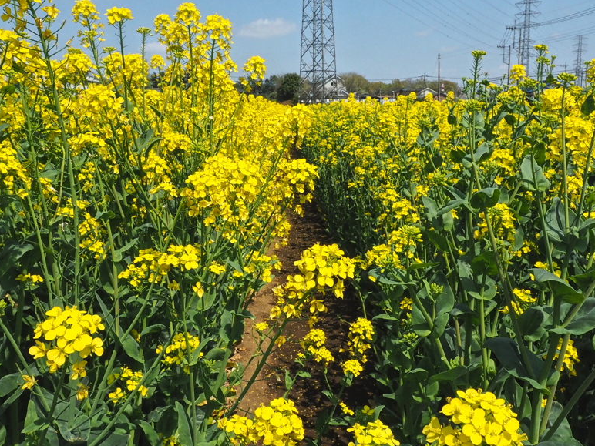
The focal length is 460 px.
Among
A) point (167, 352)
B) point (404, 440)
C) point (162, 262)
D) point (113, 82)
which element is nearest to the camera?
point (162, 262)

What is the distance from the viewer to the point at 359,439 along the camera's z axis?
5.75ft

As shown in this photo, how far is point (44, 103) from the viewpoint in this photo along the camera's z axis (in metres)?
2.80

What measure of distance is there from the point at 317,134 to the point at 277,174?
9007mm

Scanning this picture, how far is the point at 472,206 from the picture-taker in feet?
7.56

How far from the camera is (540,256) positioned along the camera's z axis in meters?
3.18

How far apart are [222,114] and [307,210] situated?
18.8 ft

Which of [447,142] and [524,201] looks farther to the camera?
[447,142]

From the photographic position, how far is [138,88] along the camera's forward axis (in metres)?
4.20

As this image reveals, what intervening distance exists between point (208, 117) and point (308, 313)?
2205 millimetres

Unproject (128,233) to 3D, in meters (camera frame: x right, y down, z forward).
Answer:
(-1.09, 0.06, 3.00)

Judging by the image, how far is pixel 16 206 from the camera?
2633 millimetres

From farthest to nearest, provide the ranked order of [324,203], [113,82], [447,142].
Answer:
[324,203] > [447,142] > [113,82]

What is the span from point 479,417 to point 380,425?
72 centimetres

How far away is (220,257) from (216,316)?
0.37 m

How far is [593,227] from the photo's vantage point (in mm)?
2101

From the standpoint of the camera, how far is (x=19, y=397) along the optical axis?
252 cm

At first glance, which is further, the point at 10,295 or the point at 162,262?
the point at 10,295

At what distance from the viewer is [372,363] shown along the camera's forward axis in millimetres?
4161

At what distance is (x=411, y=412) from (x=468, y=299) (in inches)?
30.5

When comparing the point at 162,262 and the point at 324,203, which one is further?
the point at 324,203

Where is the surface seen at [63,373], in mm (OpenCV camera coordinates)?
(-814, 527, 1624)

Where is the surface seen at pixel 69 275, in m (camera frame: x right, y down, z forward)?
(-1.42, 0.33, 2.92)
